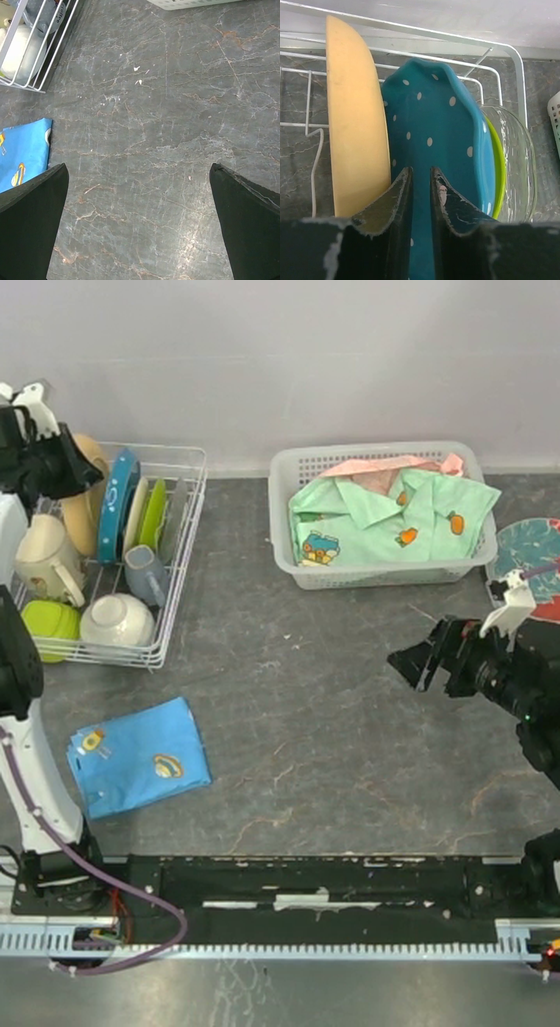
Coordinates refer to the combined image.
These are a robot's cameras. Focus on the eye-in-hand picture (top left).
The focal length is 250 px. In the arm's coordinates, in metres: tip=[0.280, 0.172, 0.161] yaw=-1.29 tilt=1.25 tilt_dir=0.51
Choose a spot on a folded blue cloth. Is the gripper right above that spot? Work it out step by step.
Folded blue cloth: at (20, 154)
Spot straight below the gripper: (218, 190)
Offset right in the image: about -0.367 m
Offset up in the image: about 0.086 m
Image right, in the arm's axes = (cos(yaw), sin(yaw)) = (cos(-1.29), sin(-1.29)) = (0.277, -0.961)
Image up, in the arm's axes = (-sin(yaw), cos(yaw)) = (0.961, 0.277)
Move = offset right * image right + offset up * image up = -0.367 * (0.277, -0.961) + 0.086 * (0.961, 0.277) = (-0.019, 0.377) m
Target = tip + move = (0.280, 0.172) + (-0.019, 0.377) = (0.261, 0.549) m
Length of the move = sqrt((-0.019)^2 + 0.377^2) = 0.377 m
Lined up (within 0.02 m)? 0.377 >= 0.02, so no
